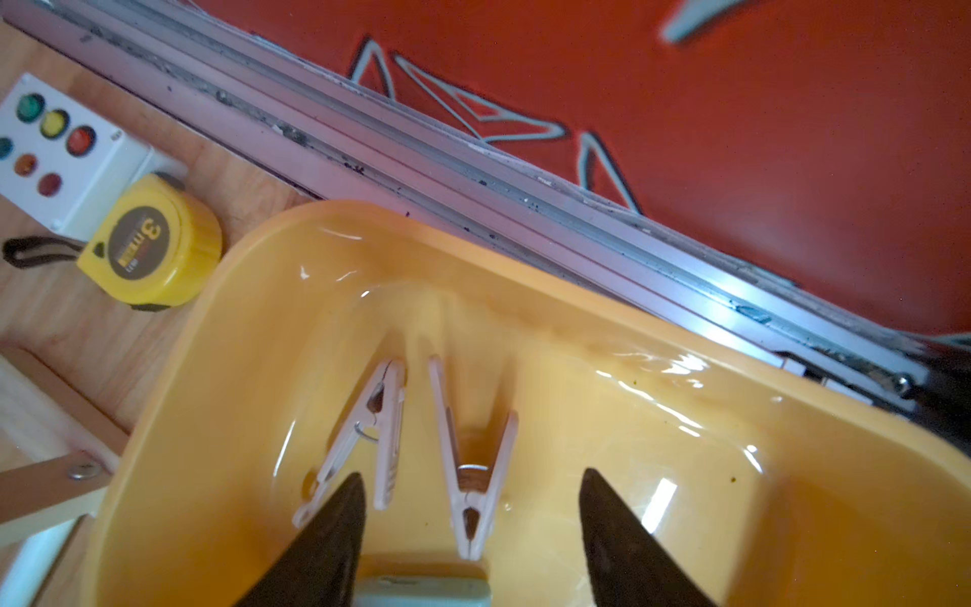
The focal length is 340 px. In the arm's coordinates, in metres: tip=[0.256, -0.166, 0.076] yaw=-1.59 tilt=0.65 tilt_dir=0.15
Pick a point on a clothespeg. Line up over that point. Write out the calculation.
Clothespeg: at (376, 412)
Spot straight below the gripper: (493, 440)
Offset right in the image ≈ -0.053 m
Offset up in the image ≈ 0.012 m
Image right, in the arm's axes = (cos(yaw), sin(yaw)) = (cos(-1.59), sin(-1.59)) = (-0.019, -1.000)
Image up, in the arm's axes = (-sin(yaw), cos(yaw)) = (1.000, -0.019)
Move = offset right × image right + offset up × image up = -0.053 × (-0.019, -1.000) + 0.012 × (1.000, -0.019) = (0.013, 0.053) m
Target = tip + move = (0.256, -0.166) + (0.013, 0.053) = (0.269, -0.113) m
Distance to move = √(0.013² + 0.053²) = 0.055 m
Lined up before moving (within 0.02 m)? 0.055 ≥ 0.02, so no
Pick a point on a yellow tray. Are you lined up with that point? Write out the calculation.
Yellow tray: at (817, 509)
Spot straight below the gripper: (493, 440)
Offset right in the image ≈ 0.122 m
Offset up in the image ≈ -0.017 m
Image right, in the arm's axes = (cos(yaw), sin(yaw)) = (cos(-1.59), sin(-1.59)) = (-0.019, -1.000)
Image up, in the arm's axes = (-sin(yaw), cos(yaw)) = (1.000, -0.019)
Move = offset right × image right + offset up × image up = 0.122 × (-0.019, -1.000) + (-0.017) × (1.000, -0.019) = (-0.019, -0.122) m
Target = tip + move = (0.256, -0.166) + (-0.019, -0.122) = (0.237, -0.288) m
Distance to move = √((-0.019)² + (-0.122)²) = 0.123 m
Lined up (within 0.02 m)? 0.123 ≥ 0.02, so no
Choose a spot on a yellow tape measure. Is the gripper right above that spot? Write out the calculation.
Yellow tape measure: at (149, 256)
Spot straight below the gripper: (493, 440)
Offset right in the image ≈ -0.167 m
Offset up in the image ≈ 0.079 m
Image right, in the arm's axes = (cos(yaw), sin(yaw)) = (cos(-1.59), sin(-1.59)) = (-0.019, -1.000)
Image up, in the arm's axes = (-sin(yaw), cos(yaw)) = (1.000, -0.019)
Move = offset right × image right + offset up × image up = -0.167 × (-0.019, -1.000) + 0.079 × (1.000, -0.019) = (0.082, 0.165) m
Target = tip + move = (0.256, -0.166) + (0.082, 0.165) = (0.338, -0.001) m
Distance to move = √(0.082² + 0.165²) = 0.184 m
Lined up (within 0.02 m)? 0.184 ≥ 0.02, so no
